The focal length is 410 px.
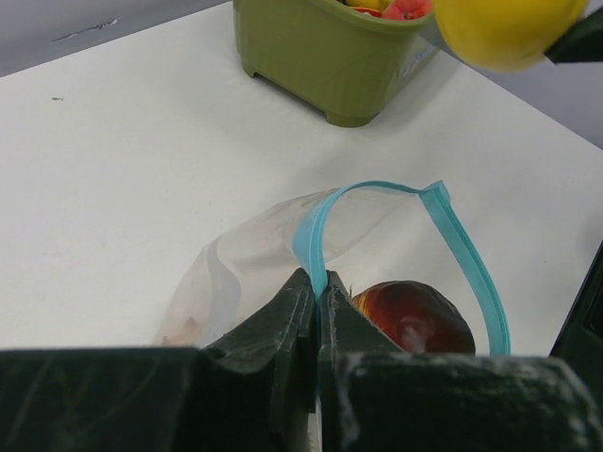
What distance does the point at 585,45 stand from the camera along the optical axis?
0.158 m

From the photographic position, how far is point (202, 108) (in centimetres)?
55.5

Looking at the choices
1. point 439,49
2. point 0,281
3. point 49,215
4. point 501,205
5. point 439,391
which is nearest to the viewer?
point 439,391

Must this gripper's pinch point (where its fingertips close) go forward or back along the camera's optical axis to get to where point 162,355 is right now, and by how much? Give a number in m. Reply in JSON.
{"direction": "back", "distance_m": 0.114}

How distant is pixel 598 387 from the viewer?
0.396m

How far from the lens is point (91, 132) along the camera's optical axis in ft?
1.652

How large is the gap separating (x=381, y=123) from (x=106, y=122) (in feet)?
1.185

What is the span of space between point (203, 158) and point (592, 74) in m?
0.617

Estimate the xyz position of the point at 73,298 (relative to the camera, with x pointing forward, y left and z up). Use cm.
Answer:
(38.5, 20.6, -6.6)

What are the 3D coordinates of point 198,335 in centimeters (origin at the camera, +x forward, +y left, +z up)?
(37.3, 9.2, -9.9)

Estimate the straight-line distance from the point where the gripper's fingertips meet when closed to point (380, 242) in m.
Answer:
0.326

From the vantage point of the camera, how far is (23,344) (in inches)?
14.04

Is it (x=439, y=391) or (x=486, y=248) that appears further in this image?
(x=486, y=248)

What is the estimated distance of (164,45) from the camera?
621mm

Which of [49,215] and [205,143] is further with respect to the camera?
[205,143]

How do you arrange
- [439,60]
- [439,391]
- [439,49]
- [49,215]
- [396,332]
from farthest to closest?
[439,60], [439,49], [49,215], [396,332], [439,391]

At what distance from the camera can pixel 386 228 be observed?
0.476 metres

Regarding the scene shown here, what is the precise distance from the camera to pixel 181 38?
63.7cm

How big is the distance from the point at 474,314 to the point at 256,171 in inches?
11.84

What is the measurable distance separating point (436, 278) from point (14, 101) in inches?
21.24

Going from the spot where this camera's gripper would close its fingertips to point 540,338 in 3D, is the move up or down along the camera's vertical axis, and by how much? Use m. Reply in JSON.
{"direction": "down", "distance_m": 0.105}

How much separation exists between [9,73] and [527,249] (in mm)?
688

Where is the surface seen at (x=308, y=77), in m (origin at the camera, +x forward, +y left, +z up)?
(0.533, -0.010, 0.193)

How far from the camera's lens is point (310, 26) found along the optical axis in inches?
18.56

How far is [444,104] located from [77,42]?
0.548m

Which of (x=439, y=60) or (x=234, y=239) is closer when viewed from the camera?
(x=234, y=239)

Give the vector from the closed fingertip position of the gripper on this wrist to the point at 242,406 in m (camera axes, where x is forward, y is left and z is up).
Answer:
(-0.099, 0.014, -0.003)
